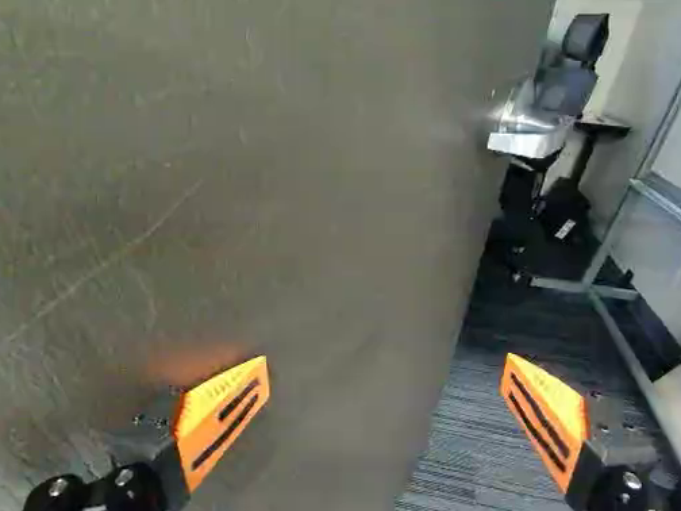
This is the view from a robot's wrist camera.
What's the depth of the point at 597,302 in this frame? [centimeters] Roughly 147.6cm
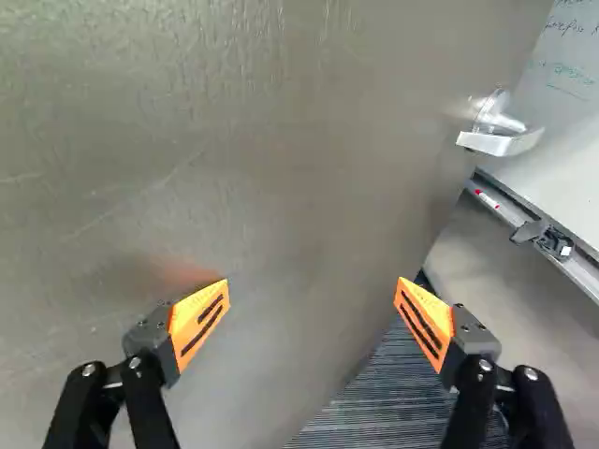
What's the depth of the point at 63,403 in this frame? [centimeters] Roughly 8.4cm
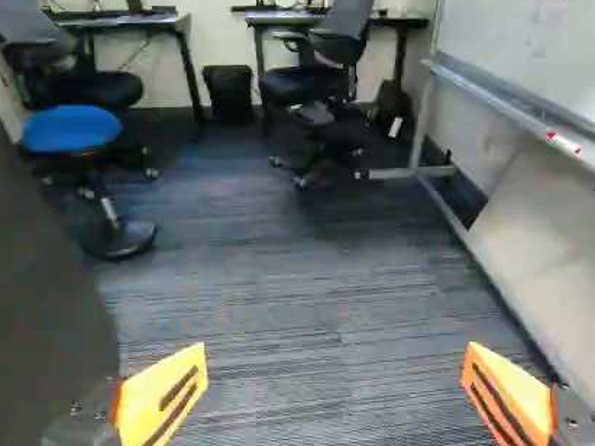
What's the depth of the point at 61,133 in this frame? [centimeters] Roughly 136.7cm
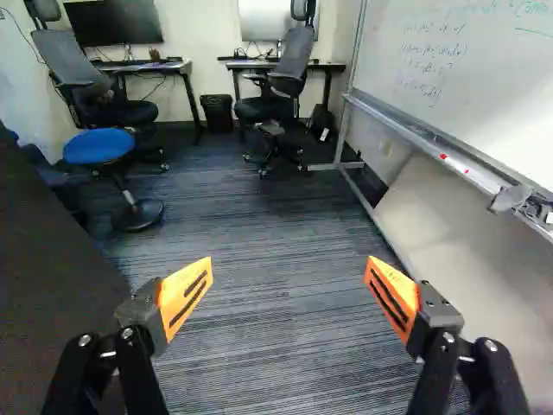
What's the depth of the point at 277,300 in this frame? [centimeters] Roughly 102.6cm
